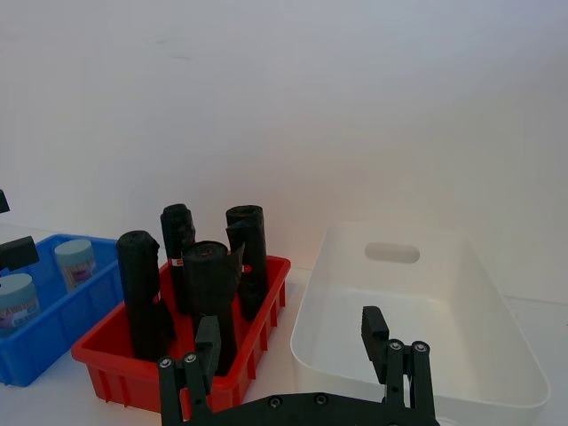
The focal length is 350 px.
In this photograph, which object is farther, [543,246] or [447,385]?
[543,246]

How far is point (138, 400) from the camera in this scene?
14.16 inches

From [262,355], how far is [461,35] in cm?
47.2

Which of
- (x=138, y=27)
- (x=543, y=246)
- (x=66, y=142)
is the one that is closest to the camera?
(x=543, y=246)

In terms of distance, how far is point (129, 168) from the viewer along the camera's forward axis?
64.5 centimetres

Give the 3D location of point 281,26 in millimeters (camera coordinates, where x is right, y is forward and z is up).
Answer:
(-2, 487, 262)

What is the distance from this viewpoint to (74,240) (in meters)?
0.55

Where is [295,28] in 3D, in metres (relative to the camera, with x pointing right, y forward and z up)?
(0.018, 0.483, 0.257)

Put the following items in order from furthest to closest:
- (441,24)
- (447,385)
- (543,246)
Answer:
(543,246)
(441,24)
(447,385)

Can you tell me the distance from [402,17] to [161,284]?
477 mm

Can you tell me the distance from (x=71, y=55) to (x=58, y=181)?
25.5 cm

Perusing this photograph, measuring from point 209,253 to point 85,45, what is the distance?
0.47 metres

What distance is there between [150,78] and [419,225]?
0.49 meters

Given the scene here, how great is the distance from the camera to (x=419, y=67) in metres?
0.46

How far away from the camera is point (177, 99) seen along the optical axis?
0.57 meters

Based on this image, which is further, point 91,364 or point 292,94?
point 292,94

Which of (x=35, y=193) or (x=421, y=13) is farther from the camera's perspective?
(x=35, y=193)

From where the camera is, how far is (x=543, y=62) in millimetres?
421

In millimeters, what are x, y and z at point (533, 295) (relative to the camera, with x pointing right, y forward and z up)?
(384, 529, -126)

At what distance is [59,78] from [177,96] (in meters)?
0.23

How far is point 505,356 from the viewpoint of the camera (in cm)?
32.0

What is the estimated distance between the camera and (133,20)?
0.54 metres

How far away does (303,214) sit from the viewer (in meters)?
0.59
